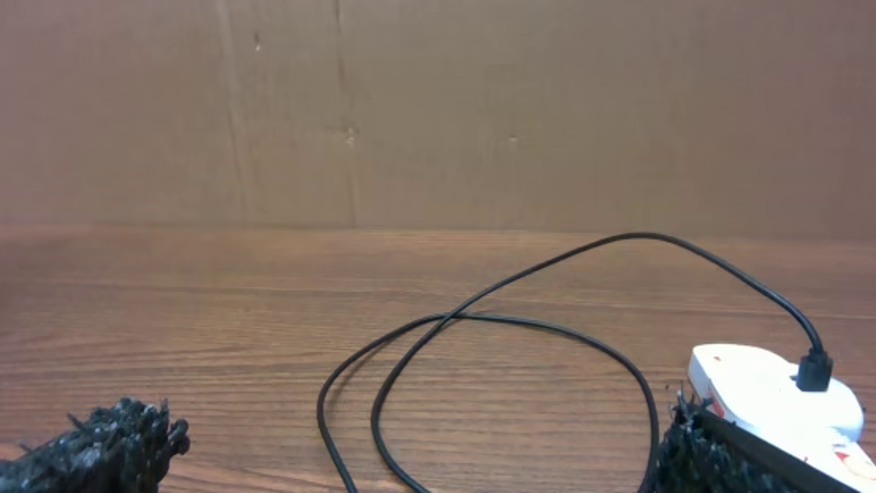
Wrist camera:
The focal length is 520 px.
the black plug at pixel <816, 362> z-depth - 27.4 centimetres
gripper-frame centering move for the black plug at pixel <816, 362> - 21.3 centimetres to the right, 10.2 centimetres down
